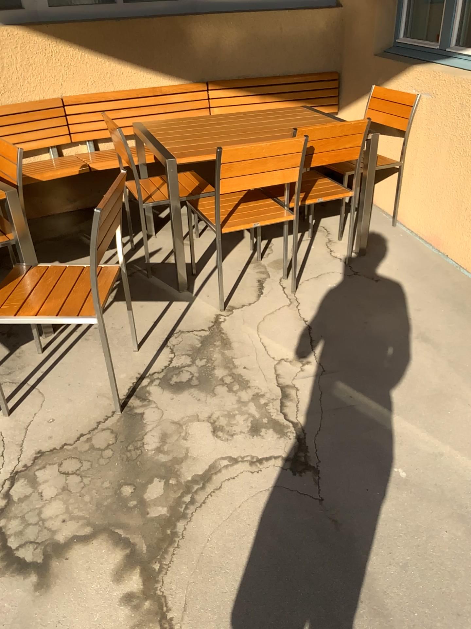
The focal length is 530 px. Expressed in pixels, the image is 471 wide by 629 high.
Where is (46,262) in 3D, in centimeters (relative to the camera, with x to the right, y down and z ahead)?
(-116, -30, 322)

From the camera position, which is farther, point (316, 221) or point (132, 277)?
point (316, 221)

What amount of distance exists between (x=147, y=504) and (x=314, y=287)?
5.36 ft

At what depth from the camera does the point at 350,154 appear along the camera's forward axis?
9.06 ft

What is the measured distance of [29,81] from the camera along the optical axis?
353cm

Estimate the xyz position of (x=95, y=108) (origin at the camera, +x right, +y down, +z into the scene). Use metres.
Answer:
(-1.01, -1.46, 3.76)

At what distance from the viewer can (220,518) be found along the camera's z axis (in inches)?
66.1

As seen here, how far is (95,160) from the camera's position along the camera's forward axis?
11.9 ft

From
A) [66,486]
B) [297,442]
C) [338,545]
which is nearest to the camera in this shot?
[338,545]

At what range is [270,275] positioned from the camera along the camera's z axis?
3.10 m

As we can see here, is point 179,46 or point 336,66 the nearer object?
point 179,46

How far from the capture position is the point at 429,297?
9.28 ft

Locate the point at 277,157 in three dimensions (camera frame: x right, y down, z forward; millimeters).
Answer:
(191, -726, 2459)

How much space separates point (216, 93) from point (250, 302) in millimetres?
2057

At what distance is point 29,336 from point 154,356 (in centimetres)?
69

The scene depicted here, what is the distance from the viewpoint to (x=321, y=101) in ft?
13.9

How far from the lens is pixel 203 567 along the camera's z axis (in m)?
1.54

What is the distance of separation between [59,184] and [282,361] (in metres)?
2.42

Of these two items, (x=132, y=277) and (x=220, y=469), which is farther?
(x=132, y=277)

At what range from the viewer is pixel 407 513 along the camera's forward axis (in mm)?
1677

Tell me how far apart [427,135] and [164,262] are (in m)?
1.80

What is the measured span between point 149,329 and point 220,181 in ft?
2.64

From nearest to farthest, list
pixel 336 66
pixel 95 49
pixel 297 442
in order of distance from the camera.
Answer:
pixel 297 442, pixel 95 49, pixel 336 66
